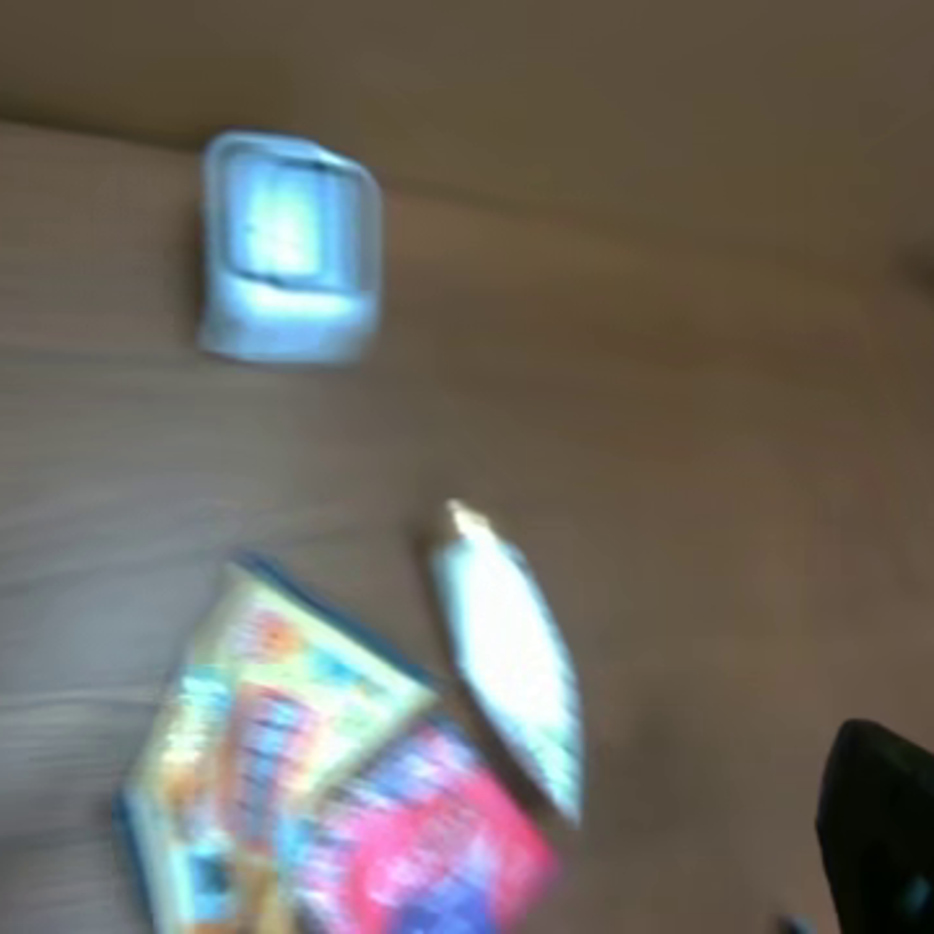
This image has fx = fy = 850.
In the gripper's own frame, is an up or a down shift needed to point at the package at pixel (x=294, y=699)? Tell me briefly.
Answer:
The gripper should go down.
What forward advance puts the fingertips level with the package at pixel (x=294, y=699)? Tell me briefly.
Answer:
Something like 29.9 cm.
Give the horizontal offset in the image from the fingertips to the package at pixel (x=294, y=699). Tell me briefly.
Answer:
Roughly 4.0 cm left.
